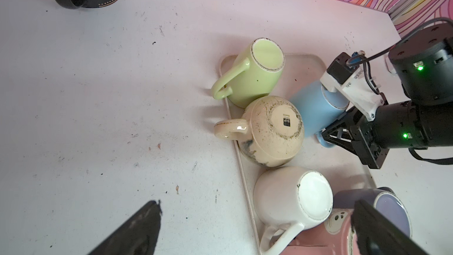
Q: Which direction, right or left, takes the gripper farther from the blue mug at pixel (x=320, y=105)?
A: Left.
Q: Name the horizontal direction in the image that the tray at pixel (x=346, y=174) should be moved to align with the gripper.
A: Left.
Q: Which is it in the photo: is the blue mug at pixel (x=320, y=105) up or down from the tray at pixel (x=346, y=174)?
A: Up.
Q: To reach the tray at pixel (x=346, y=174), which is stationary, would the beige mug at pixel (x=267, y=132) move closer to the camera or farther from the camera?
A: Farther.
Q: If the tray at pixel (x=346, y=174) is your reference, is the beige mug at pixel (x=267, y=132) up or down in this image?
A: Up.
